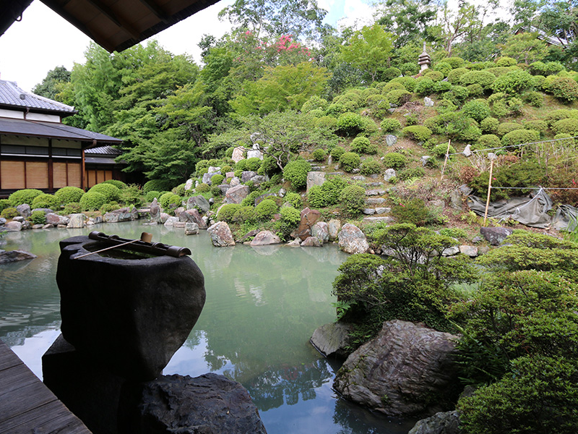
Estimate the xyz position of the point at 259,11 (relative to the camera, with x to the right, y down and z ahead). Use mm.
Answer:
(-2209, -15275, 24000)

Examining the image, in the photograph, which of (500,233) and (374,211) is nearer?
(500,233)

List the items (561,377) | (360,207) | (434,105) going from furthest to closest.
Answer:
(434,105) → (360,207) → (561,377)

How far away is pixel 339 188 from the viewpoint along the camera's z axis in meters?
10.4

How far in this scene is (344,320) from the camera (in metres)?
3.73

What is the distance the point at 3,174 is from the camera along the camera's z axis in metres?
14.1

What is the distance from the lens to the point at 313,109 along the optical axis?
15941mm

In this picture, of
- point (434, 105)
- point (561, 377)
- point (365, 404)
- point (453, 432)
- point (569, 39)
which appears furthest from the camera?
point (569, 39)

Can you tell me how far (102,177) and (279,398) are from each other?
2124cm

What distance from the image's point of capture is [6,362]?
176 centimetres

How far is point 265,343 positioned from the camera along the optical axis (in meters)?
3.80

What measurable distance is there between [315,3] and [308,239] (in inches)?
931

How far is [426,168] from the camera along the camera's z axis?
1187 centimetres

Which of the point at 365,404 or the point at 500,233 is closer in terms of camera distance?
the point at 365,404

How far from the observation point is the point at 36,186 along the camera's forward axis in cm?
1505

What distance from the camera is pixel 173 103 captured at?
17.9 m

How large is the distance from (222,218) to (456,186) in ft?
24.1

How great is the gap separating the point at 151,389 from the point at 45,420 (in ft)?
2.22

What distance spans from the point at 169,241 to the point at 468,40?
984 inches

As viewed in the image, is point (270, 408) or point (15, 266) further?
point (15, 266)

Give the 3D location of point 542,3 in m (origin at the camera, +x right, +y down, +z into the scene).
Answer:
(14.97, -12.61, 19.59)

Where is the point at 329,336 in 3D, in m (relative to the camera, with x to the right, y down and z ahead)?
(0.45, 1.36, 3.68)

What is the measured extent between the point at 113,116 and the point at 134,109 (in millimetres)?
2979
